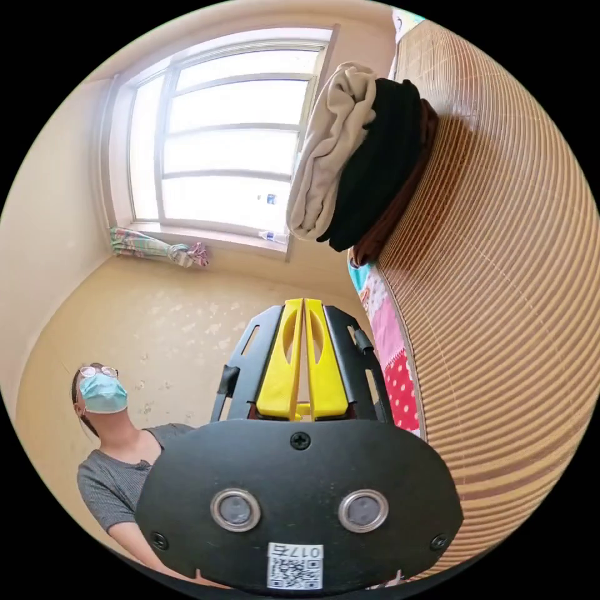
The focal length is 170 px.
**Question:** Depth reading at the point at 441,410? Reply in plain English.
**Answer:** From the viewpoint of this photo, the point at 441,410 is 0.11 meters away.

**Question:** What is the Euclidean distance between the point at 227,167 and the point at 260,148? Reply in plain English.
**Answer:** The direct distance between the point at 227,167 and the point at 260,148 works out to 0.35 meters.

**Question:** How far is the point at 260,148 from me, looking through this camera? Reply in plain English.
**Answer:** The estimated depth of the point at 260,148 from the camera is 1.12 meters.

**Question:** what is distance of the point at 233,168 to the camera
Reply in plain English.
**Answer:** The z-distance from the camera to the point at 233,168 is 1.24 meters.

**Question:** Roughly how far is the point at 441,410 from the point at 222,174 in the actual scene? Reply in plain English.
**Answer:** Measured point to point, the point at 441,410 and the point at 222,174 are 1.92 meters apart.

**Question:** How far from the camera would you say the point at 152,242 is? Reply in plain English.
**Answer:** The image puts the point at 152,242 at a depth of 1.34 meters.

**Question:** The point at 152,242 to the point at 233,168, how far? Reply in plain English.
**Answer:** The distance of the point at 152,242 from the point at 233,168 is about 1.08 meters.

